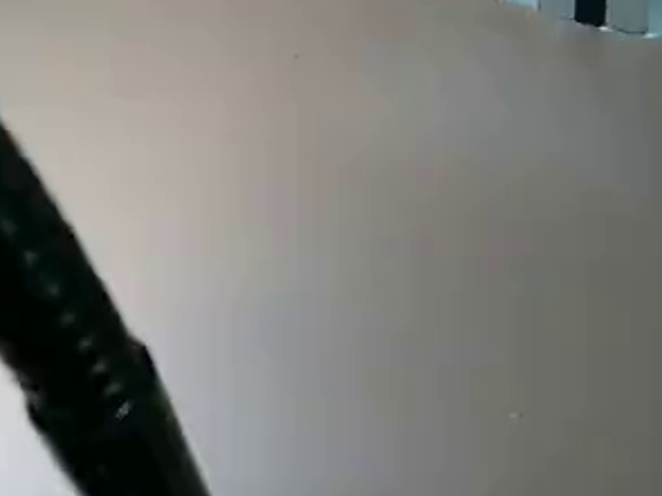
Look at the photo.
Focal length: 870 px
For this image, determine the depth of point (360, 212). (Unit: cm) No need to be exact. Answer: 26cm.
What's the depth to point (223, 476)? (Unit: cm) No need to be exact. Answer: 22cm.
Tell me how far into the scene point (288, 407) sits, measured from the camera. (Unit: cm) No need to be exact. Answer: 22cm.
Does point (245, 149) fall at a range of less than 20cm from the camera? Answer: Nope.
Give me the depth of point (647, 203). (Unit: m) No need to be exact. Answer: 0.24m.
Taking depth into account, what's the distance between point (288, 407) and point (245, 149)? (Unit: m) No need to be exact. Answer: 0.10m.
